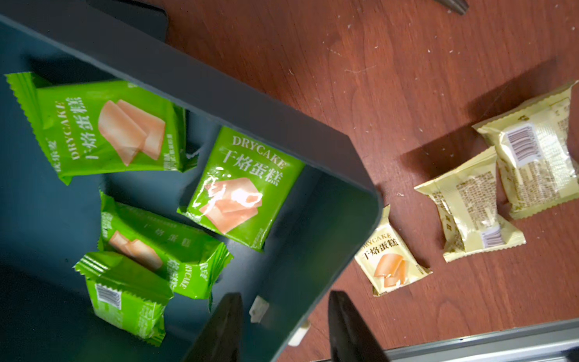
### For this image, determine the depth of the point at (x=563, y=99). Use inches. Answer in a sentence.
It's roughly 6.1 inches from the lens.

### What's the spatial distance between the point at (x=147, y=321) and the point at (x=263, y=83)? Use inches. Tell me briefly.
About 6.9 inches, straight-line.

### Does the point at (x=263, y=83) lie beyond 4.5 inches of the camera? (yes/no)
Yes.

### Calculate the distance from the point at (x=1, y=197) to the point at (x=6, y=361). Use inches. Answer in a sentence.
The distance is about 3.8 inches.

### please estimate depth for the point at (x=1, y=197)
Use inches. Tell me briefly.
Roughly 7.2 inches.

